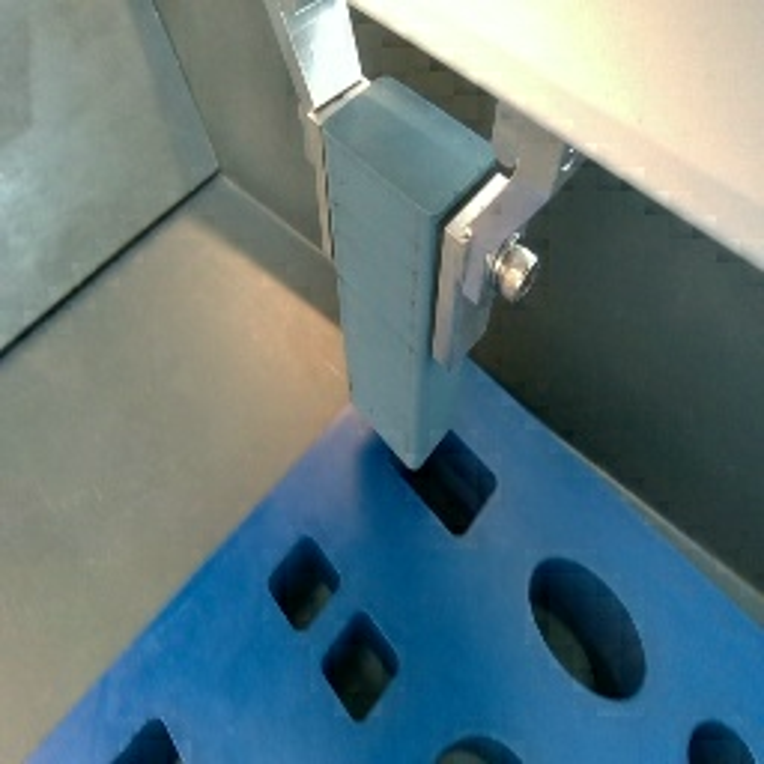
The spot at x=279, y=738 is 0.049 metres above the table.
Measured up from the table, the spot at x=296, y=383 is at 0.000 metres.
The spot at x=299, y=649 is 0.049 metres above the table.
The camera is 0.234 metres above the table.
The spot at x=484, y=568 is 0.049 metres above the table.
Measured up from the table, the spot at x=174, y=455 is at 0.000 metres.
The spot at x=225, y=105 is 0.045 metres above the table.
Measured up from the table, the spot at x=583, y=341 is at 0.043 metres.
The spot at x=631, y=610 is 0.050 metres above the table.
